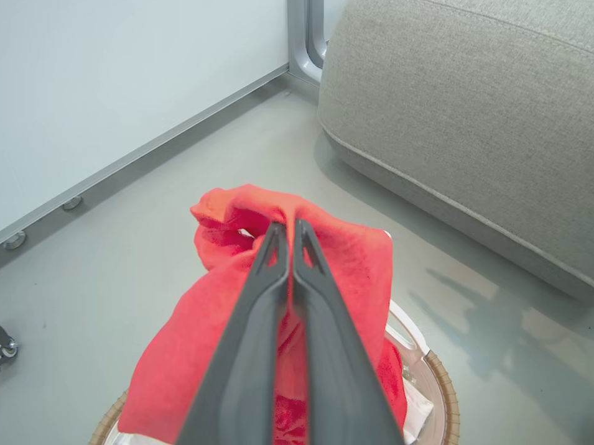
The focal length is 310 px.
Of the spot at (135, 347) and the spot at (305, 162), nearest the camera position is the spot at (135, 347).
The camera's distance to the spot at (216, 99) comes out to 0.597 metres.
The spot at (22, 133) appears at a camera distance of 0.373 metres.
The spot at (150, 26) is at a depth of 0.422 metres.
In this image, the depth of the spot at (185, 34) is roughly 0.468 metres.
